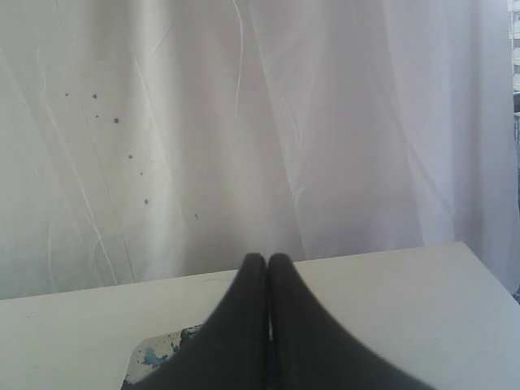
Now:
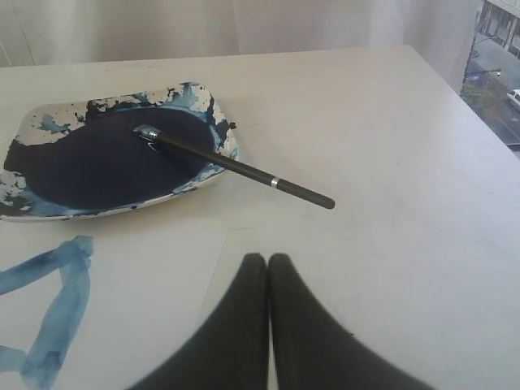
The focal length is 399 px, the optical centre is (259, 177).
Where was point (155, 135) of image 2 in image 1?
hidden
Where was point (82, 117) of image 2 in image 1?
[177, 347]
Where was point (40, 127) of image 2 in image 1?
[143, 361]
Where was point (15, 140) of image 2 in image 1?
[125, 381]
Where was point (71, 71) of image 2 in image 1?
[164, 288]
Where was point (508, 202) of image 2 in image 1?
out of view
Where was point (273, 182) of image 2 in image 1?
out of view
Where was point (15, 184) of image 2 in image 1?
out of view
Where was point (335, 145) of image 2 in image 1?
hidden
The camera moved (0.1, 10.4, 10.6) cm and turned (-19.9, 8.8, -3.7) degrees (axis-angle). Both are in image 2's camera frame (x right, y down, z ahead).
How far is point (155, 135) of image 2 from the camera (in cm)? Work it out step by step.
Match in image 1: hidden, so can't triangulate
Estimated depth ≈ 46.2 cm
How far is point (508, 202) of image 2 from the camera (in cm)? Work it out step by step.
Match in image 1: out of view, so can't triangulate
Estimated depth ≈ 36.3 cm
